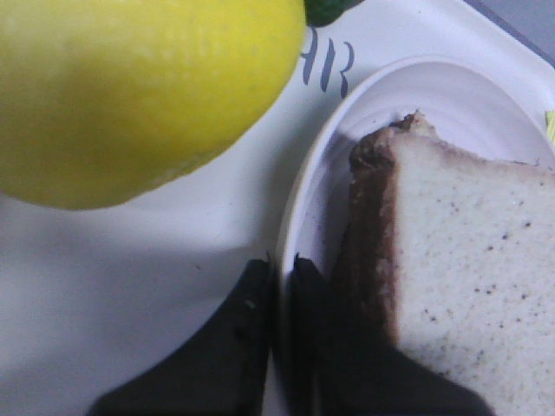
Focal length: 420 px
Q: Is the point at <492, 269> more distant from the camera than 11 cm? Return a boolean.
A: True
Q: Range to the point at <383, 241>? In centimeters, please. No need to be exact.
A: It's roughly 12 cm from the lens.
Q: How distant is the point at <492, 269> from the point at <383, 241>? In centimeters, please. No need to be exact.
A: Estimated: 4 cm.
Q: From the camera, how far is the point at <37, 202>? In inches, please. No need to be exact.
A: About 3 in from the camera.
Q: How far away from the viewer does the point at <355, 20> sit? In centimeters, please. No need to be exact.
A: The camera is 21 cm from the point at <355, 20>.
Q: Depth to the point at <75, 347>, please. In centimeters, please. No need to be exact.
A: The point at <75, 347> sits about 11 cm away.
